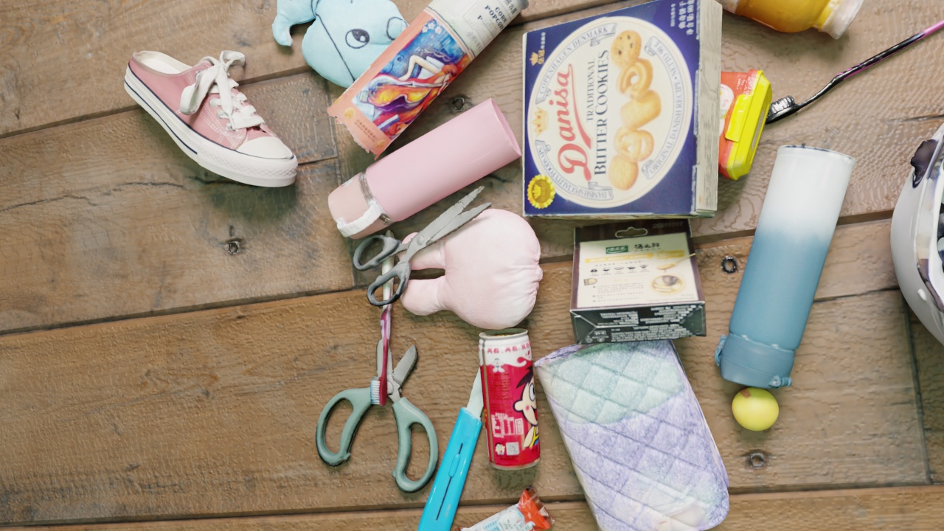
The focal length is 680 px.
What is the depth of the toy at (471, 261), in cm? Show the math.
Edge pixels: (410, 267), (540, 267)
Actual size across the line of sight ≈ 13.2 cm
Size in pixels = 540 - 410 = 130 px
Distance from the camera = focal length · actual size / size in pixels = 680 · 13.2 / 130 = 69.0 cm
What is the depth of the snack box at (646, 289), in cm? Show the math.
Edge pixels: (570, 296), (703, 296)
Actual size across the line of sight ≈ 12.4 cm
Size in pixels = 703 - 570 = 133 px
Distance from the camera = focal length · actual size / size in pixels = 680 · 12.4 / 133 = 63.4 cm
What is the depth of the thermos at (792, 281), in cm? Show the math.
Edge pixels: (816, 148), (748, 386)
Actual size across the line of sight ≈ 22.4 cm
Size in pixels = √((816 - 748)² + (386 - 148)²) = 248 px
Distance from the camera = focal length · actual size / size in pixels = 680 · 22.4 / 248 = 61.4 cm
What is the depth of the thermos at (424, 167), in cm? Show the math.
Edge pixels: (333, 219), (509, 125)
Actual size across the line of sight ≈ 20.1 cm
Size in pixels = √((509 - 333)² + (219 - 125)²) = 200 px
Distance from the camera = focal length · actual size / size in pixels = 680 · 20.1 / 200 = 68.3 cm
